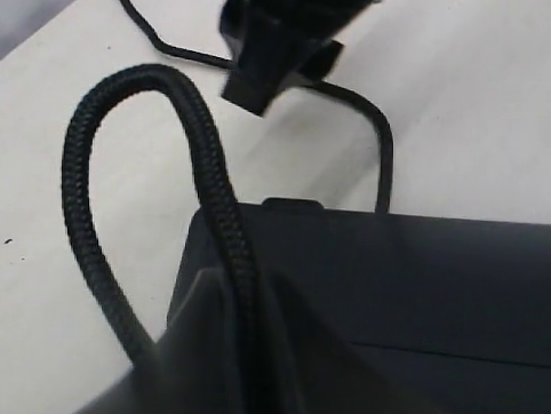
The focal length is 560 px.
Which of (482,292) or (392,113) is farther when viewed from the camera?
(392,113)

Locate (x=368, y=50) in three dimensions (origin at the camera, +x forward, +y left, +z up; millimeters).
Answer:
(391, -64, 108)

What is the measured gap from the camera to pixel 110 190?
36.1 cm

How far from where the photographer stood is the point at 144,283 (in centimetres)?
32.1

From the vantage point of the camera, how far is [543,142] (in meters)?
0.330

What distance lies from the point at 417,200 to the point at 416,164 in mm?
26

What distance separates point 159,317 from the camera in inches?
12.13

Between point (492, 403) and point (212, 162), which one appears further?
point (492, 403)

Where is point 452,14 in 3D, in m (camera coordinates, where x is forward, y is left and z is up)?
(0.397, -0.122, 0.134)

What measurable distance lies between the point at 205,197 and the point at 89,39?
1.251ft

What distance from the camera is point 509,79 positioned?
1.176ft

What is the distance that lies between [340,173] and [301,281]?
11.9 centimetres

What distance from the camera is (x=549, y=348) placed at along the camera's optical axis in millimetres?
209

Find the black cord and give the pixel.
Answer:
(125, 89)

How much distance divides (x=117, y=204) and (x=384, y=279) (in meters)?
0.192

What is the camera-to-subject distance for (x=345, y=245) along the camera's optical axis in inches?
9.56

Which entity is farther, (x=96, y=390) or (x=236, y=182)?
(x=236, y=182)

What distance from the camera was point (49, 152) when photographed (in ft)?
1.273
